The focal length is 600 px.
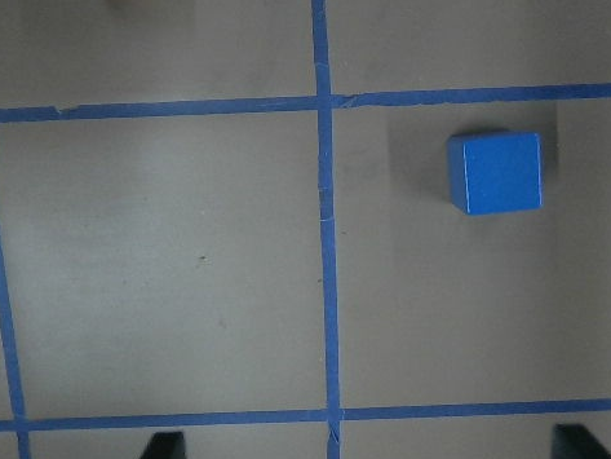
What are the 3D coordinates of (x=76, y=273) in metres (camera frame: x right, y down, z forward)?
(-0.171, 0.033, 0.453)

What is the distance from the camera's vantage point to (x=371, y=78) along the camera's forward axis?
1.373 ft

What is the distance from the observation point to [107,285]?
454mm

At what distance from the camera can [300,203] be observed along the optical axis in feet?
1.436

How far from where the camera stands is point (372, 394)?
1.526 feet

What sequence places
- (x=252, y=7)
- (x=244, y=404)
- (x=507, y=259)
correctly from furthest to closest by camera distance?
(x=244, y=404)
(x=507, y=259)
(x=252, y=7)

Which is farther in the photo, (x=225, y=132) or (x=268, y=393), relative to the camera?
(x=268, y=393)

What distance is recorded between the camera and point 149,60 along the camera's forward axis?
421 millimetres

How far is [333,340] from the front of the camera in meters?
0.457

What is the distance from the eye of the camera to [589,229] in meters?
0.435

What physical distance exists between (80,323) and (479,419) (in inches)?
12.50

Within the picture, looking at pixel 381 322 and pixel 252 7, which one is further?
pixel 381 322

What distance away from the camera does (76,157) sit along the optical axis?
0.436 m

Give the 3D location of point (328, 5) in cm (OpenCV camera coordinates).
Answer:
(1.6, -15.5, 41.0)

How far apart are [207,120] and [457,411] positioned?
293 millimetres

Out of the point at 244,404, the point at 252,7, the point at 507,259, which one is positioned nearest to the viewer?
the point at 252,7

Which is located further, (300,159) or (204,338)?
(204,338)

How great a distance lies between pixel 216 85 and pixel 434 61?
0.155 metres

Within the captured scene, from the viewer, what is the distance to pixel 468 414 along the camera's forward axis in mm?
466

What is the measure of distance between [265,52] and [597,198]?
263 mm

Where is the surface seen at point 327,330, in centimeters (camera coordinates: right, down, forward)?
(1.7, 7.7, 45.6)

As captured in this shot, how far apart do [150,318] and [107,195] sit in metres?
0.098

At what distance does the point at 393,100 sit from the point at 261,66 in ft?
0.315
